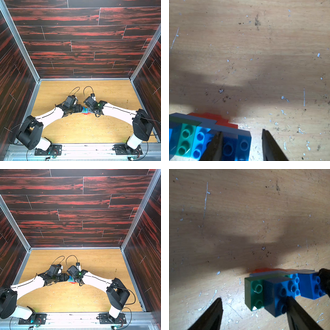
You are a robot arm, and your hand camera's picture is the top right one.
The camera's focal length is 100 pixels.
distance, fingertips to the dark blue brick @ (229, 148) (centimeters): 1.3
